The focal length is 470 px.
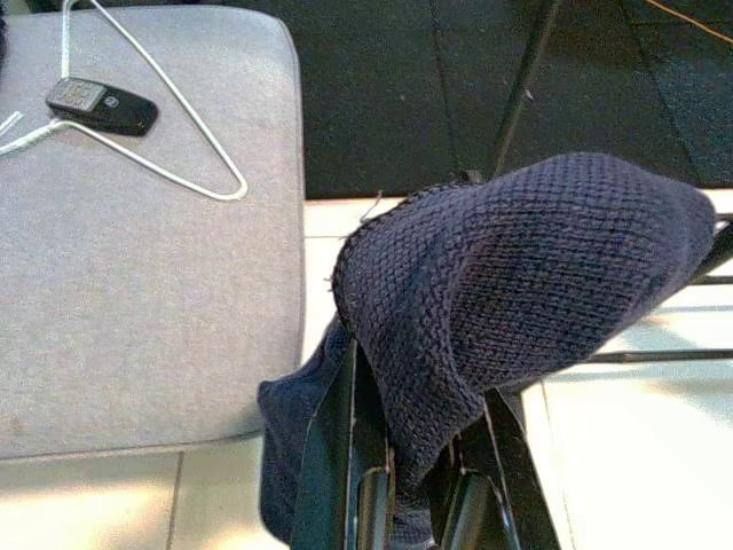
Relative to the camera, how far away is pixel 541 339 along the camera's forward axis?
0.06 metres

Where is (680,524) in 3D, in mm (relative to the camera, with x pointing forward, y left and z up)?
(670, -441, -350)

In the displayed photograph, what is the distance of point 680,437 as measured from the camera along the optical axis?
72.0cm

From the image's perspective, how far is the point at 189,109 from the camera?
0.51 metres

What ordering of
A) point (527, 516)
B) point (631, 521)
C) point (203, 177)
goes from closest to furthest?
1. point (527, 516)
2. point (203, 177)
3. point (631, 521)

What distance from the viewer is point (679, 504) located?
0.68 metres

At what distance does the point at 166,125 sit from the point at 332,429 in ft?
1.69

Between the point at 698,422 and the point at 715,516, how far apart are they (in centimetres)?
12.9

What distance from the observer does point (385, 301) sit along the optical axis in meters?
0.07

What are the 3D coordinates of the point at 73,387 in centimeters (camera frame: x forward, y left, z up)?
(37.4, 23.5, -8.8)

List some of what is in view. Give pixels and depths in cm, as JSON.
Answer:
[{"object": "navy knitted garment", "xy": [515, 276], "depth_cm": 6.0}]

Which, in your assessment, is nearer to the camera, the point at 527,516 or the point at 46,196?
the point at 527,516

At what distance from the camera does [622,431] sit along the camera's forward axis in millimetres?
723

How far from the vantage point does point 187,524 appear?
67.7 centimetres

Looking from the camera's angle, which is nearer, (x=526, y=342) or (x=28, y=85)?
(x=526, y=342)

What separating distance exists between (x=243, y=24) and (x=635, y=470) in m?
0.83

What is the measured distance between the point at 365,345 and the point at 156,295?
38.5 cm

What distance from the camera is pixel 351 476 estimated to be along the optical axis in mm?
62
